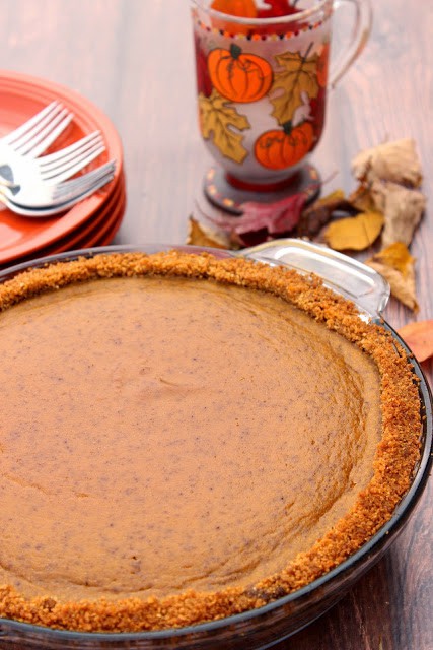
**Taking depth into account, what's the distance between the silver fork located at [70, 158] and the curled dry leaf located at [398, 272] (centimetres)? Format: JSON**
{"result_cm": 22.8}

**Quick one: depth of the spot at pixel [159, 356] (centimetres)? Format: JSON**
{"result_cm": 78.1}

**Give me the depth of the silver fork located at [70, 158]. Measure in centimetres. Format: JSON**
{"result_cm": 91.8}

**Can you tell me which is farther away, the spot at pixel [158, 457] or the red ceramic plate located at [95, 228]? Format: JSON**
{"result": "red ceramic plate located at [95, 228]"}

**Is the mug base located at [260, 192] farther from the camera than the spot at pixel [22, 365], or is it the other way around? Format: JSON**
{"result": "mug base located at [260, 192]"}

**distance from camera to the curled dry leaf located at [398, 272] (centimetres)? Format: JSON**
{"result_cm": 90.2}

